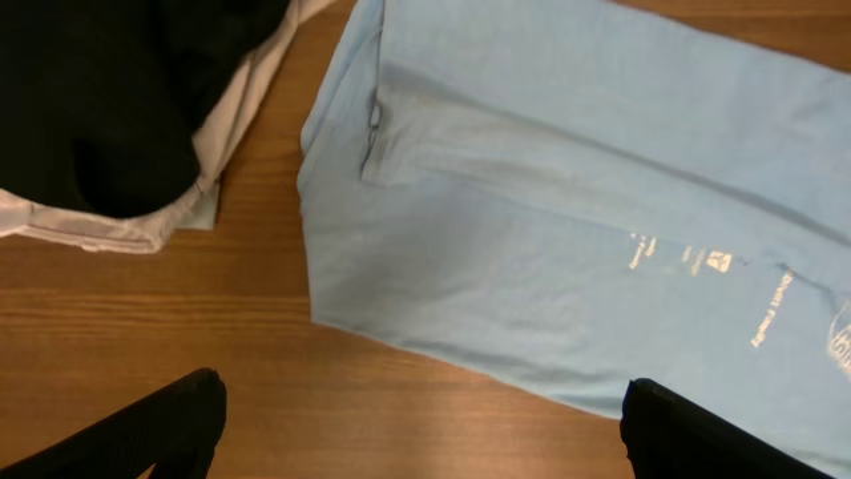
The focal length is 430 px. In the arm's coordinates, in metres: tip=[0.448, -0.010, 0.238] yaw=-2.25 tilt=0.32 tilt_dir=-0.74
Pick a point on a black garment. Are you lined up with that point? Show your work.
Black garment: pixel (120, 67)
Where the gripper would land: (419, 241)
Gap right in the image ~ -0.131 m
Gap up in the image ~ 0.094 m
Image right, in the arm's axes = (cos(yaw), sin(yaw)) = (cos(-2.25), sin(-2.25)) = (-0.628, -0.778)
Image up, in the arm's axes = (-sin(yaw), cos(yaw)) = (0.778, -0.628)
Move = gap right * image right + gap up * image up = -0.131 * (-0.628, -0.778) + 0.094 * (0.778, -0.628) = (0.155, 0.043) m
New position = tip + move = (0.448, -0.010) + (0.155, 0.043) = (0.603, 0.033) m
Distance to move = sqrt(0.155**2 + 0.043**2) = 0.161 m
Lined up (within 0.02 m)? 0.161 >= 0.02, so no
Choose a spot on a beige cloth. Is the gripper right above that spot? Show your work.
Beige cloth: pixel (137, 234)
Where the gripper would land: (419, 241)
Gap right in the image ~ -0.155 m
Gap up in the image ~ 0.016 m
Image right, in the arm's axes = (cos(yaw), sin(yaw)) = (cos(-2.25), sin(-2.25)) = (-0.628, -0.778)
Image up, in the arm's axes = (-sin(yaw), cos(yaw)) = (0.778, -0.628)
Move = gap right * image right + gap up * image up = -0.155 * (-0.628, -0.778) + 0.016 * (0.778, -0.628) = (0.110, 0.111) m
New position = tip + move = (0.448, -0.010) + (0.110, 0.111) = (0.558, 0.101) m
Distance to move = sqrt(0.110**2 + 0.111**2) = 0.156 m
Lined up (within 0.02 m)? 0.156 >= 0.02, so no
